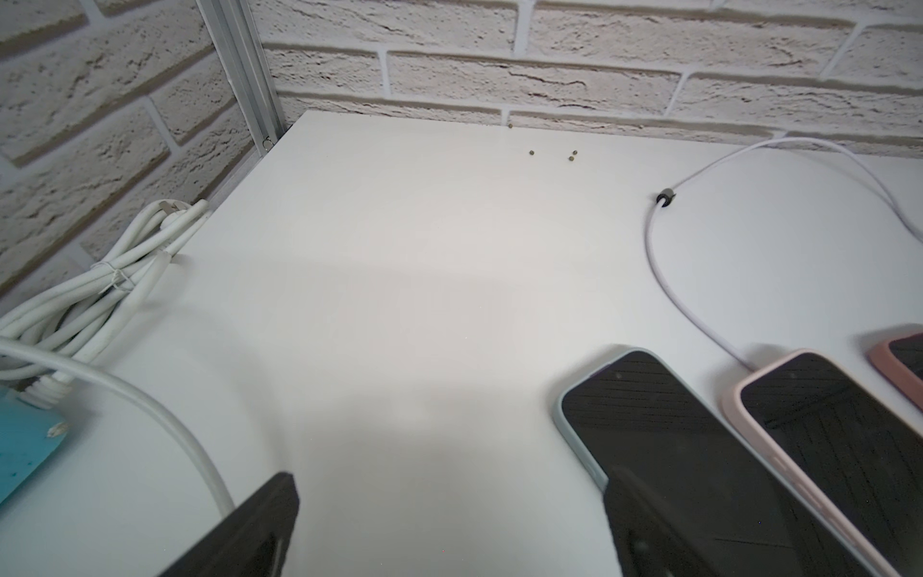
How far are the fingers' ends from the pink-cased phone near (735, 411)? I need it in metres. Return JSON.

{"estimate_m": 0.173}

